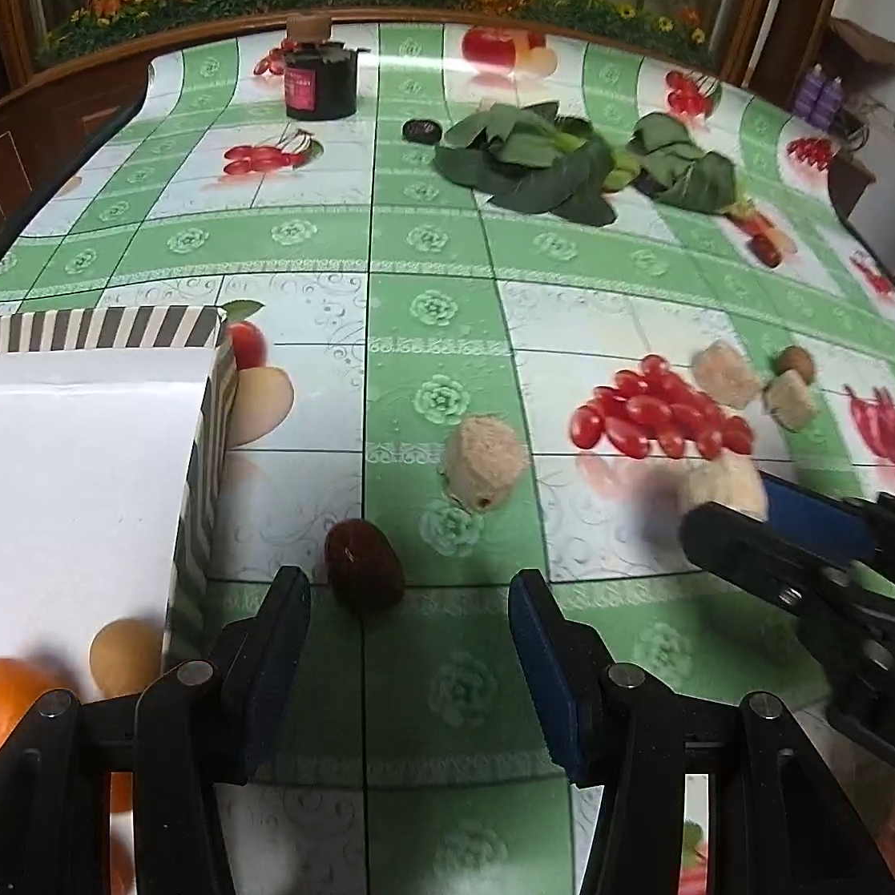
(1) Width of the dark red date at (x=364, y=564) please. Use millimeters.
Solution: About 21 mm across.
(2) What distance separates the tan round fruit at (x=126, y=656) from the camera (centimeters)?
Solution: 10.6 cm from the camera.
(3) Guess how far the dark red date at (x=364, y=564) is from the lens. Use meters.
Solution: It's 0.133 m away.
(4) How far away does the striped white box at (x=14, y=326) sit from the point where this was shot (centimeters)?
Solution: Estimated at 13.9 cm.
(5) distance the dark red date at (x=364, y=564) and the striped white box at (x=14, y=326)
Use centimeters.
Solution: Roughly 16.1 cm.
